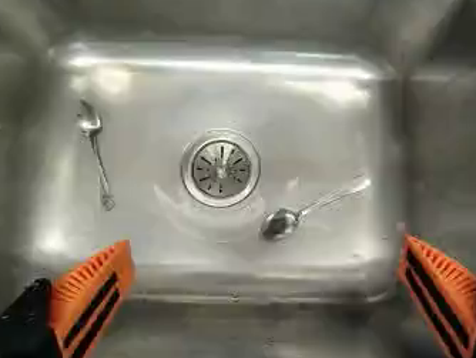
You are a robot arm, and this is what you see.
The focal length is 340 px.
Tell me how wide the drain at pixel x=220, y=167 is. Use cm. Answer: about 11.0 centimeters
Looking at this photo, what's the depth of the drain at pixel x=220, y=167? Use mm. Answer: about 482 millimeters
